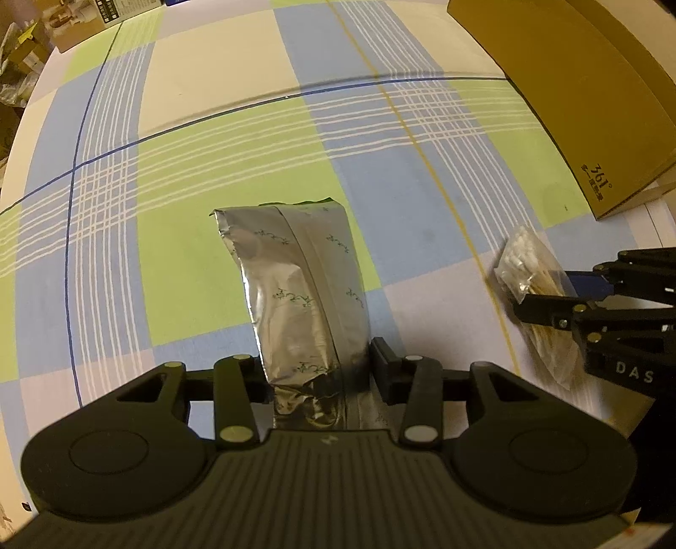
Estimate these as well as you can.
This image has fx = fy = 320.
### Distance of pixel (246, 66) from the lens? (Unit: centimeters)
24.7

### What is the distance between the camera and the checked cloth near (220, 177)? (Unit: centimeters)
21.3

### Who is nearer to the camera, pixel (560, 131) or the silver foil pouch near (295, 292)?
silver foil pouch near (295, 292)

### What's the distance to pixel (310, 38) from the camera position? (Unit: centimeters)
26.4

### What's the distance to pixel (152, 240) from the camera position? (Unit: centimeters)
19.7

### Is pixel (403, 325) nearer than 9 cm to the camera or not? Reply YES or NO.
NO

